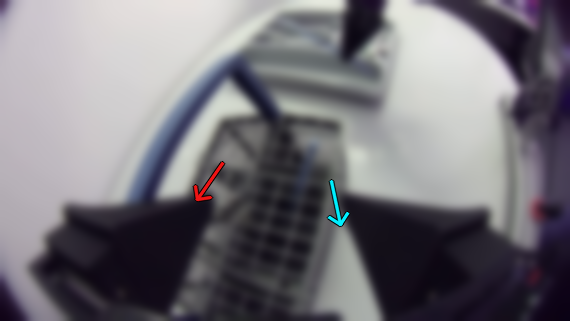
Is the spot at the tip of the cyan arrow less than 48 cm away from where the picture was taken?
Yes
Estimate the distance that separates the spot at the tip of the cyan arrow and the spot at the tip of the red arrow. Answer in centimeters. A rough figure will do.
Around 21 cm
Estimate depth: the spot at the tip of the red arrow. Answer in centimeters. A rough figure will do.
Around 8 cm
